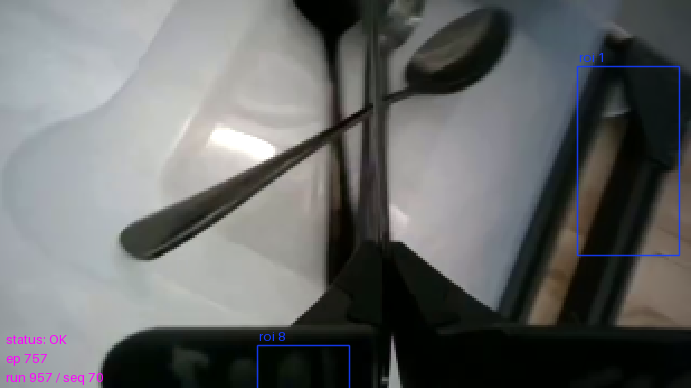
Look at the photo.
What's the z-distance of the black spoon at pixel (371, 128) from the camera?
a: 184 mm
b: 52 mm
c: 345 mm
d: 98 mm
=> a
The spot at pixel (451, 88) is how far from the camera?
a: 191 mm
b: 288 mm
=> a
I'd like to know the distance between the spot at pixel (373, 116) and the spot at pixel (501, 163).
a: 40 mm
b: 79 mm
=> b
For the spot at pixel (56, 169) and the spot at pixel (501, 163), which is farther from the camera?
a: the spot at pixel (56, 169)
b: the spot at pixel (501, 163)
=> b
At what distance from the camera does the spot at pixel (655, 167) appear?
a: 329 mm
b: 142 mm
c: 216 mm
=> c
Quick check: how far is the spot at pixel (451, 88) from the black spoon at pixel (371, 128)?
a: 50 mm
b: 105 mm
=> a
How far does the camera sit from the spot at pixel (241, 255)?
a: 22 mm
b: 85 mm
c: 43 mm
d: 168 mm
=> d
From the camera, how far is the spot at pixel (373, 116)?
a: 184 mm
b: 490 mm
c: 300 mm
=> a
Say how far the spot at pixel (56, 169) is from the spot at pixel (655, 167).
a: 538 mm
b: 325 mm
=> b
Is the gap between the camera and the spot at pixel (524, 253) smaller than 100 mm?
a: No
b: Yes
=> a
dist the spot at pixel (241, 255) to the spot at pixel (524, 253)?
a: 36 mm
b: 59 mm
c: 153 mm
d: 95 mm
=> c
